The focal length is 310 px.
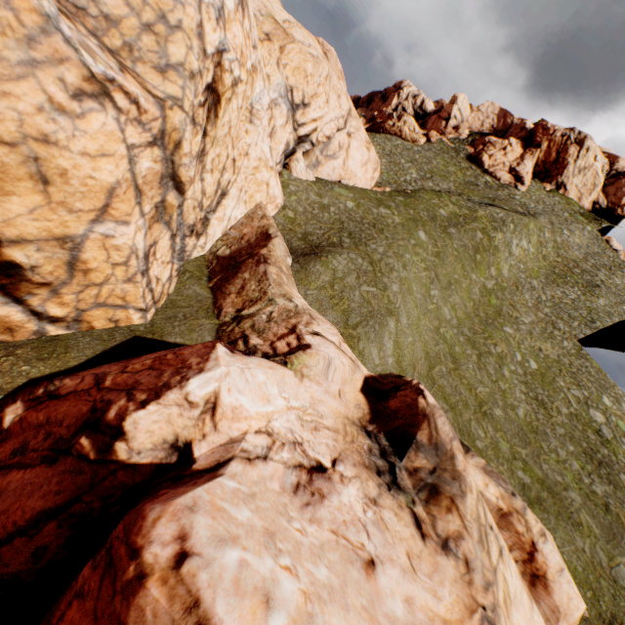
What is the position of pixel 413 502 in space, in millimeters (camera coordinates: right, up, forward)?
(3540, -6653, 10945)

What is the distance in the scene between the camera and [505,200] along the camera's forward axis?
2096 inches

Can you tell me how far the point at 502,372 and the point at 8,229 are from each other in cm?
2896

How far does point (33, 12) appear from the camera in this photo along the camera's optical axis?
6.68m

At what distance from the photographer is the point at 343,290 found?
62.5 feet

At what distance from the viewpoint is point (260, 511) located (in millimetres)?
7137

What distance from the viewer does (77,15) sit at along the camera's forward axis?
8.26 m

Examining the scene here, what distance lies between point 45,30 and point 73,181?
3.36 meters

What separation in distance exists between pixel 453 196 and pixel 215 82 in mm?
32877

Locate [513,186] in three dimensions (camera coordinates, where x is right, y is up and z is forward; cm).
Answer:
(3765, 2372, 5862)

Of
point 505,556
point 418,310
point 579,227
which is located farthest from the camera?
point 579,227

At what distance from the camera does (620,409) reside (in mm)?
26688

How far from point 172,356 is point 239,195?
472 inches

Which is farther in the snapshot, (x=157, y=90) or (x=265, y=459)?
(x=157, y=90)

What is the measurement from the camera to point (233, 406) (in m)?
9.23

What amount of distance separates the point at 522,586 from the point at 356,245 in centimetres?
1915

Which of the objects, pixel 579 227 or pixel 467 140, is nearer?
pixel 579 227

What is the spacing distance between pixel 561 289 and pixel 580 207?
114 ft

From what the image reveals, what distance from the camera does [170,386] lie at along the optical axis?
8695 mm

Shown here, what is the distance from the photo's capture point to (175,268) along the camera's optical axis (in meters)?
15.2

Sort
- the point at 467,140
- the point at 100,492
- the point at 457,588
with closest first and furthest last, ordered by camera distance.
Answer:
1. the point at 100,492
2. the point at 457,588
3. the point at 467,140

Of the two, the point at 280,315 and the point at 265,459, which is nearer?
the point at 265,459

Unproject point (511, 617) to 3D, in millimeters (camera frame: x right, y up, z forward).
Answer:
(6176, -9483, 9711)
